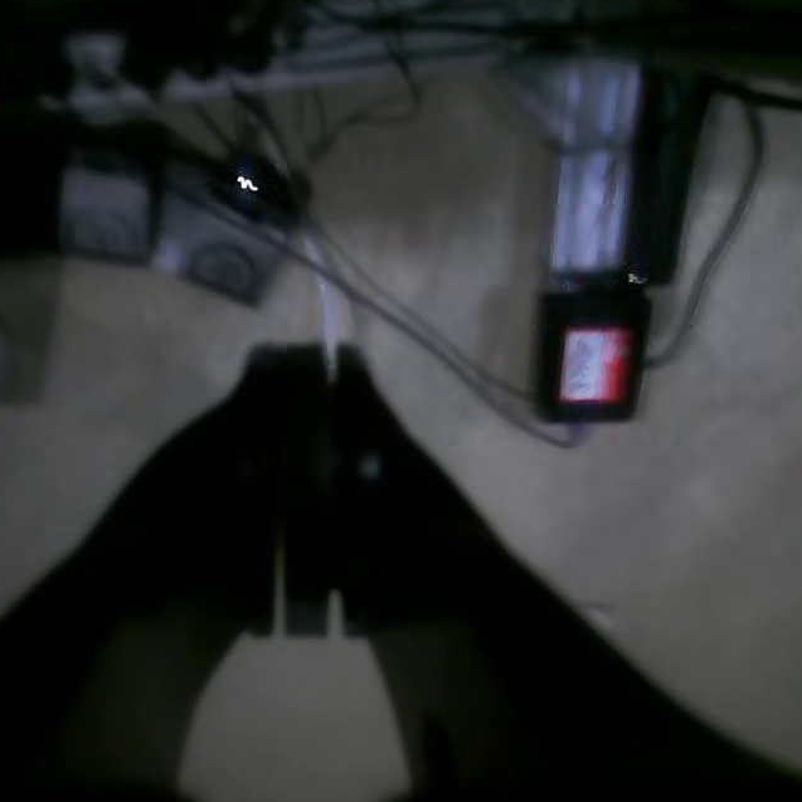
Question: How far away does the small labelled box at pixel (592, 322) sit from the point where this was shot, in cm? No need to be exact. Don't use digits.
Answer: sixty-two centimetres

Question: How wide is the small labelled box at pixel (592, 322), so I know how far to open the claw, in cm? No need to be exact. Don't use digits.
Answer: ten centimetres

